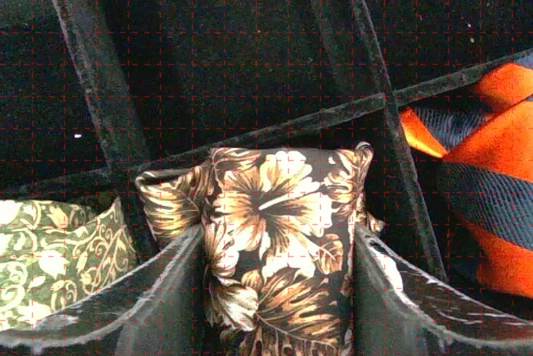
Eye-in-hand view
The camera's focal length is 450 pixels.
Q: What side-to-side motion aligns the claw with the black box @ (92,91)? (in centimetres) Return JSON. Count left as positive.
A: {"left_cm": 5.3}
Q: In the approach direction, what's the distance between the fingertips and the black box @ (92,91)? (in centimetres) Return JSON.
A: {"value_cm": 2.2}
